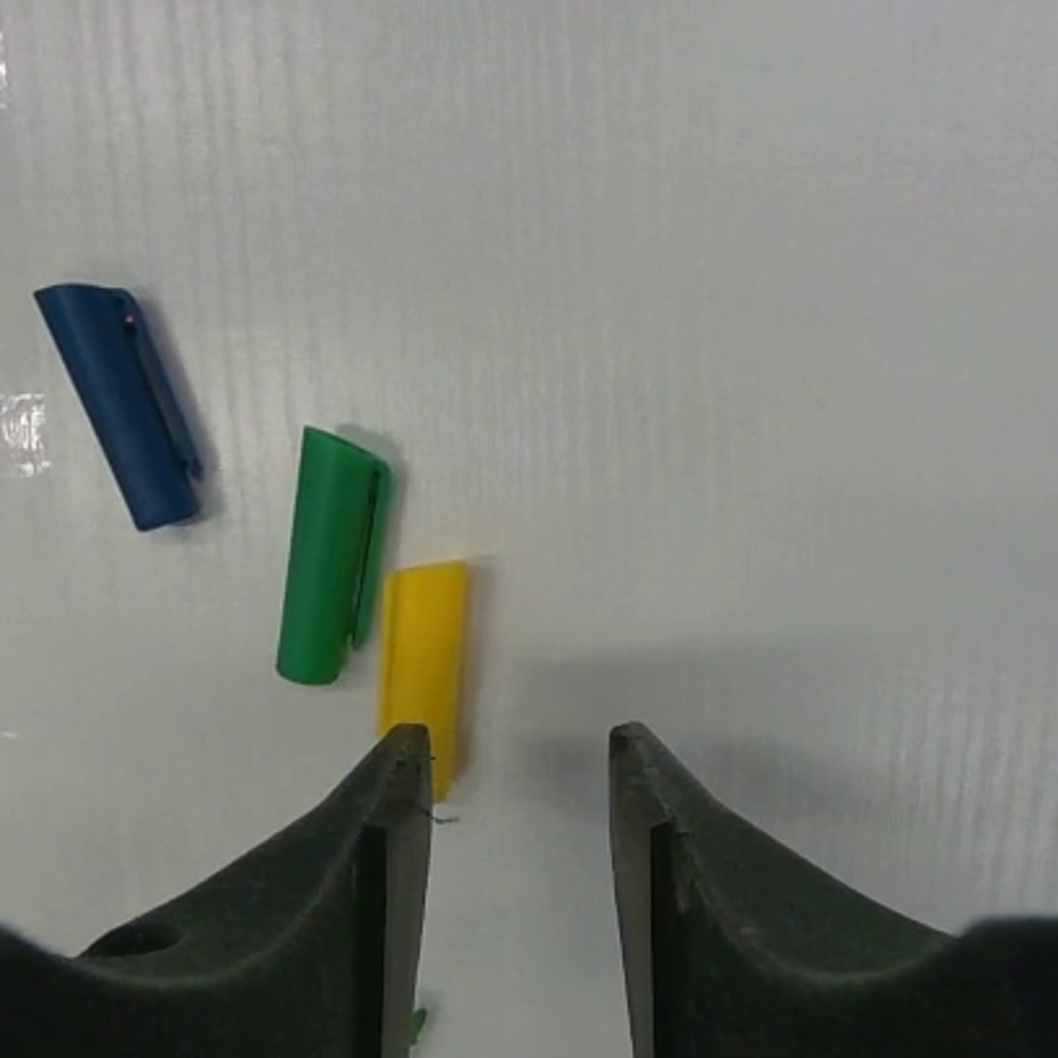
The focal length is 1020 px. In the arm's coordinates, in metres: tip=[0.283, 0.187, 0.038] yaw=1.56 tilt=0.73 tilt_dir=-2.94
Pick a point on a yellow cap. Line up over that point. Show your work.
Yellow cap: pixel (423, 597)
Where the gripper would land: (546, 703)
Error right in the image: about -0.018 m
Error up in the image: about 0.019 m
Image right, in the arm's axes = (cos(yaw), sin(yaw)) = (cos(1.56), sin(1.56)) = (0.011, 1.000)
Image up, in the arm's axes = (-sin(yaw), cos(yaw)) = (-1.000, 0.011)
Move = error right * image right + error up * image up = -0.018 * (0.011, 1.000) + 0.019 * (-1.000, 0.011) = (-0.019, -0.018) m
Target = tip + move = (0.283, 0.187) + (-0.019, -0.018) = (0.264, 0.169) m
Length of the move = sqrt((-0.019)^2 + (-0.018)^2) = 0.026 m
Lined up before moving (within 0.02 m)? 0.026 >= 0.02, so no
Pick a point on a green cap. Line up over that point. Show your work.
Green cap: pixel (343, 491)
Where the gripper would land: (546, 703)
Error right in the image: about -0.030 m
Error up in the image: about 0.037 m
Image right, in the arm's axes = (cos(yaw), sin(yaw)) = (cos(1.56), sin(1.56)) = (0.011, 1.000)
Image up, in the arm's axes = (-sin(yaw), cos(yaw)) = (-1.000, 0.011)
Move = error right * image right + error up * image up = -0.030 * (0.011, 1.000) + 0.037 * (-1.000, 0.011) = (-0.037, -0.030) m
Target = tip + move = (0.283, 0.187) + (-0.037, -0.030) = (0.246, 0.157) m
Length of the move = sqrt((-0.037)^2 + (-0.030)^2) = 0.048 m
Lined up before moving (within 0.02 m)? 0.048 >= 0.02, so no
